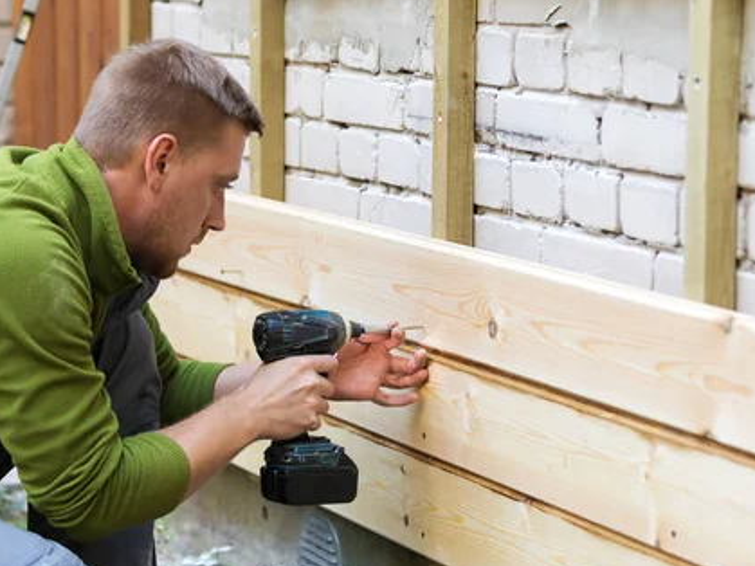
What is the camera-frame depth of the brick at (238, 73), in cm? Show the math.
Opposite edges: (221, 57), (249, 89)
Real size parallel to the image plane ≈ 10.7 cm
Size in the image = √((249 − 221)² + (89 − 57)²) = 43 px
Focal length ≈ 1660 px
Depth = focal length × real size / size in the image = 1660 × 10.7 / 43 = 413.1 cm
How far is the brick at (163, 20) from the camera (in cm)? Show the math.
Opposite edges: (161, 1), (161, 38)
Real size parallel to the image plane ≈ 10.0 cm
Size in the image = 38 − 1 = 37 px
Depth = focal length × real size / size in the image = 1660 × 10.0 / 37 = 448.6 cm
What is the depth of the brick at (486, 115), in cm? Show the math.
Opposite edges: (487, 87), (484, 142)
Real size parallel to the image plane ≈ 11.2 cm
Size in the image = √((487 − 484)² + (142 − 87)²) = 55 px
Depth = focal length × real size / size in the image = 1660 × 11.2 / 55 = 338.0 cm
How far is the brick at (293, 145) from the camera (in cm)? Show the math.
Opposite edges: (293, 116), (293, 167)
Real size parallel to the image plane ≈ 12.5 cm
Size in the image = 167 − 116 = 51 px
Depth = focal length × real size / size in the image = 1660 × 12.5 / 51 = 406.9 cm
